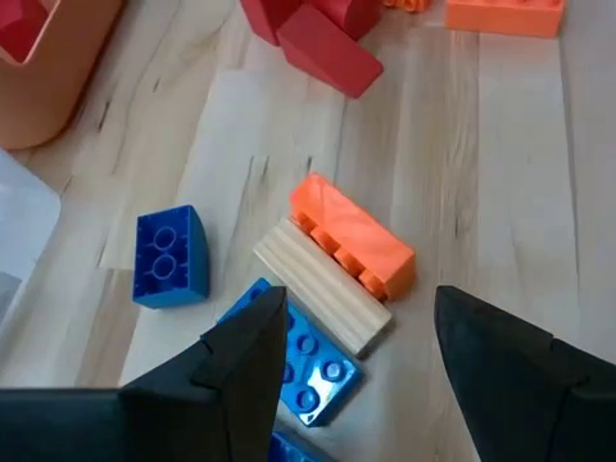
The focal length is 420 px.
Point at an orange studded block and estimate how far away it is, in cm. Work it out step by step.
Position in the image: (367, 250)
Endpoints: (299, 186), (408, 287)
Size in pixels = sqrt((408 - 299)^2 + (287 - 186)^2) = 149 px
Real size: about 7.1 cm
Distance from the camera = focal length * real size / size in pixels = 420 * 7.1 / 149 = 20.0 cm
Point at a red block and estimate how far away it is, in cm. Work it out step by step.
Position in the image: (322, 51)
Endpoints: (311, 74), (345, 33)
Size in pixels = sqrt((345 - 311)^2 + (74 - 33)^2) = 53 px
Real size: about 3.3 cm
Distance from the camera = focal length * real size / size in pixels = 420 * 3.3 / 53 = 26.2 cm
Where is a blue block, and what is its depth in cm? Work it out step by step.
Position in the image: (171, 275)
Endpoints: (170, 209), (170, 306)
Size in pixels = 306 - 209 = 97 px
Real size: about 5.1 cm
Distance from the camera = focal length * real size / size in pixels = 420 * 5.1 / 97 = 22.1 cm
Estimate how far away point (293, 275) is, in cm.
20.2
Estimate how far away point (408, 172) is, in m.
0.228
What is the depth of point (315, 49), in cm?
25.8
